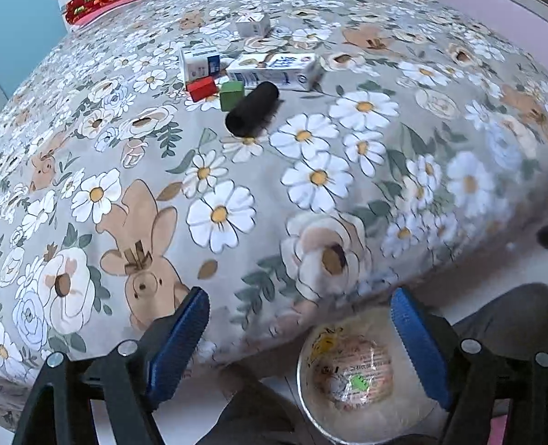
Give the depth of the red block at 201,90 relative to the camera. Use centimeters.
36.4 centimeters
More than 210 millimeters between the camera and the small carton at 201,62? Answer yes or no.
Yes
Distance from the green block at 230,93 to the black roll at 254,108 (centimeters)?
5.6 centimeters
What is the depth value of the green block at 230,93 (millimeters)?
322 millimeters
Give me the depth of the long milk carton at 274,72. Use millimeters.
329 millimeters
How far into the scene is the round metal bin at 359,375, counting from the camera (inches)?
23.5 inches
